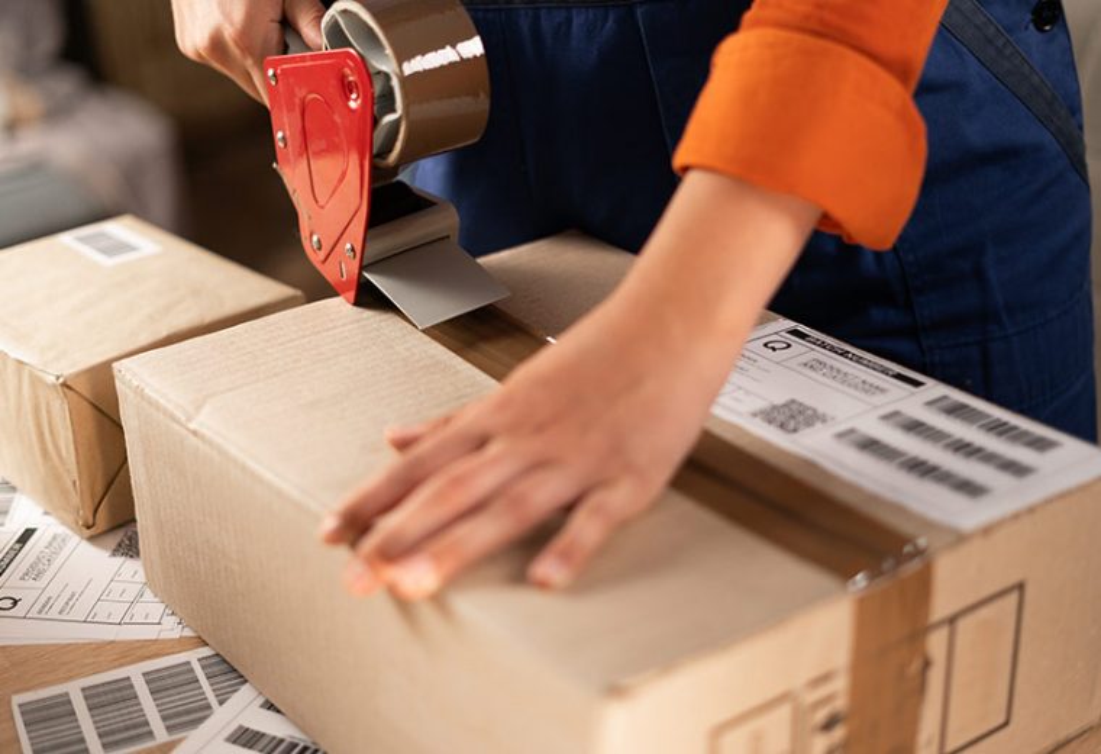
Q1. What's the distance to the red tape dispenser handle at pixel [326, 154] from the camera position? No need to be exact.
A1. 102 centimeters

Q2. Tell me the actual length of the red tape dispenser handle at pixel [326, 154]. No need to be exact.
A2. 12 centimeters

